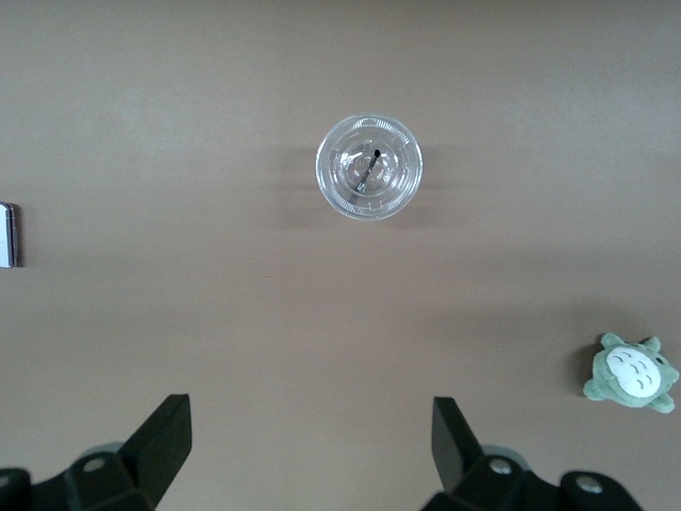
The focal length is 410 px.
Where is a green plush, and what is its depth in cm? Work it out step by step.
Position in the image: (634, 377)
Opposite edges: (627, 406), (638, 344)
Apparent size = sqrt((638 - 627)**2 + (406 - 344)**2) = 63 px
Physical size ~ 8.0 cm
Depth = focal length * physical size / apparent size = 410 * 8.0 / 63 = 52.1 cm
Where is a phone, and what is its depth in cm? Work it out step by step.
Position in the image: (7, 229)
Opposite edges: (9, 204), (9, 266)
Apparent size = 266 - 204 = 62 px
Physical size ~ 8.2 cm
Depth = focal length * physical size / apparent size = 410 * 8.2 / 62 = 54.2 cm
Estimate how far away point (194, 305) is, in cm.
56.5
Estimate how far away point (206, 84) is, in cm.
50.8
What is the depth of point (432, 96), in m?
0.501
